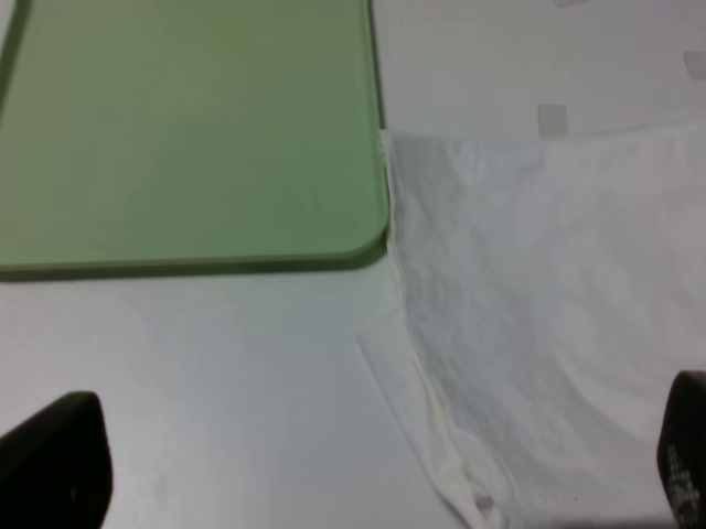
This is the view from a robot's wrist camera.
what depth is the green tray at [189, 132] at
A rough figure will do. 46 centimetres
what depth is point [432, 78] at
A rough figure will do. 50 centimetres
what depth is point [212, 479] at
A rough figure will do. 34 centimetres
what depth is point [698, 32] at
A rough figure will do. 53 centimetres
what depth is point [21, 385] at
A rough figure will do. 37 centimetres
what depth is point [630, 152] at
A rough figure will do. 46 centimetres
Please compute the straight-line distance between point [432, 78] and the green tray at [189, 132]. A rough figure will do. 18 centimetres
